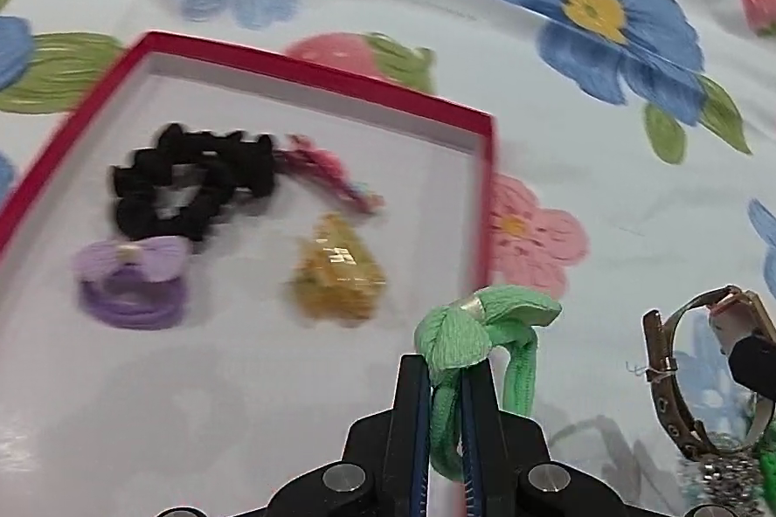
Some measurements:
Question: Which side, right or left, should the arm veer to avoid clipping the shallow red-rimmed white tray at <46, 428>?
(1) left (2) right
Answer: (2)

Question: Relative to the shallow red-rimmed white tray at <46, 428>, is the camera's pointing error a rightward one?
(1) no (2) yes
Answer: (2)

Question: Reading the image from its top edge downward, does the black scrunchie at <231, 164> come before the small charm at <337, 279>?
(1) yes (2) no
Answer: (1)

